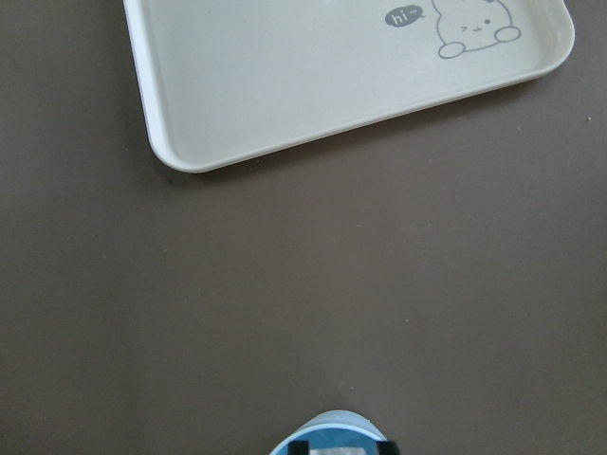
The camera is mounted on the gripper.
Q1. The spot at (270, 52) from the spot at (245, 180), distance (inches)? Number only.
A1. 4.0

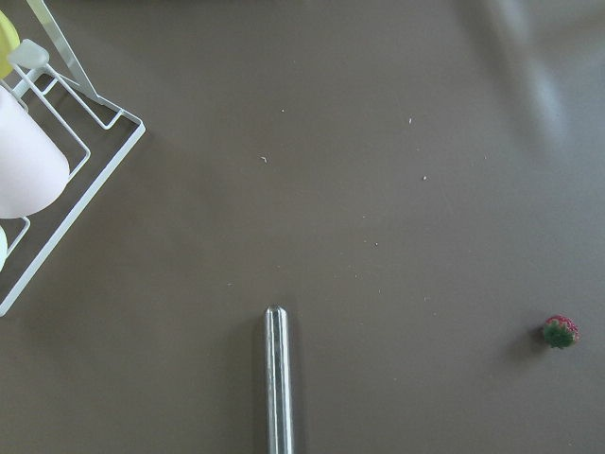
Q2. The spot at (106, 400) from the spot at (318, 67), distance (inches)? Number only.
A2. 16.1

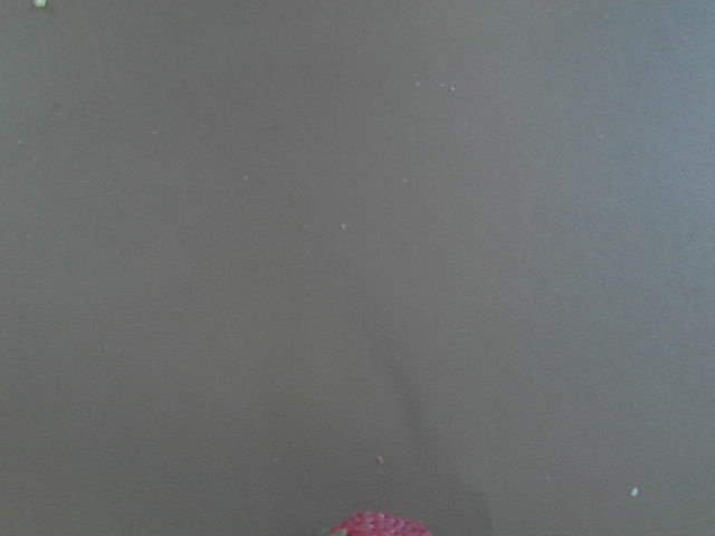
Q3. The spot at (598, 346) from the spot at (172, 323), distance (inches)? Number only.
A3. 5.6

